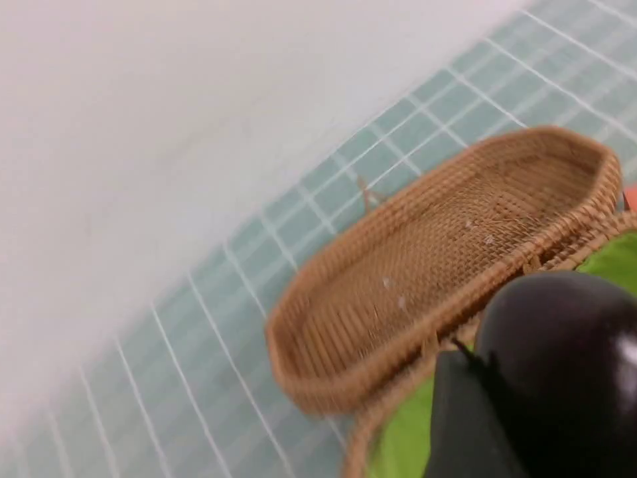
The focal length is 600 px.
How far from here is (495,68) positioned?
0.64m

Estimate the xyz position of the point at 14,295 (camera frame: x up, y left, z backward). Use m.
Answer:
(-0.052, 0.283, -0.577)

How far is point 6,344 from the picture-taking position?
605mm

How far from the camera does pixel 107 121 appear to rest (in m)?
0.52

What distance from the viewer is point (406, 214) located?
0.51 m

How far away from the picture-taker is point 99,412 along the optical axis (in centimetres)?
58.7

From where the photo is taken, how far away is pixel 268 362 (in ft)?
1.76

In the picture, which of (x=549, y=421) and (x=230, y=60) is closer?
(x=549, y=421)

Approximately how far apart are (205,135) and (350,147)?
0.16m

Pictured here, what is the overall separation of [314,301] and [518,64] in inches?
13.75

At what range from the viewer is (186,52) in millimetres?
516

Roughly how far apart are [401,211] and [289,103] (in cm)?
16.8

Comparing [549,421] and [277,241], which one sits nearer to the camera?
[549,421]

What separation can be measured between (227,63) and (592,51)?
36.9 centimetres

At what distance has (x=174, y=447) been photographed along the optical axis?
0.53 metres

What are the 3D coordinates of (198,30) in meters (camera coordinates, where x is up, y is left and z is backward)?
(0.173, 0.099, -0.507)

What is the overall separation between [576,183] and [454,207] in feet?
0.32

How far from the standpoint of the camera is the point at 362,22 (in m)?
0.57

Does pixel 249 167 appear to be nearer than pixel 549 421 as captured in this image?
No

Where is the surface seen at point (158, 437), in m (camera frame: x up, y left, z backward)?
(-0.177, 0.142, -0.543)

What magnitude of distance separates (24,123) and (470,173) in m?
0.37
